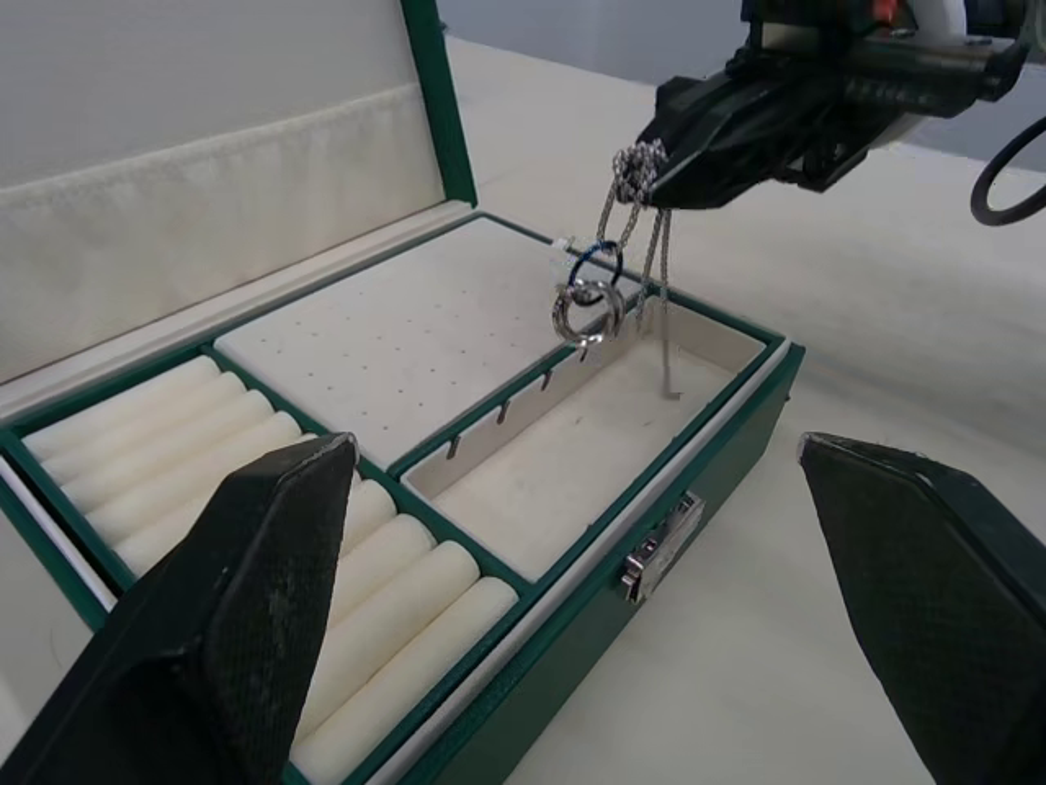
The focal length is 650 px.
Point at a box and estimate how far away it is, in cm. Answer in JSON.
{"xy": [379, 306], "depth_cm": 24.7}
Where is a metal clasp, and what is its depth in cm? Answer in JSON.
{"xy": [648, 563], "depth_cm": 16.5}
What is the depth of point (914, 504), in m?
0.07
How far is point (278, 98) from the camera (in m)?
0.25
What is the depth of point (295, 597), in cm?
7.4
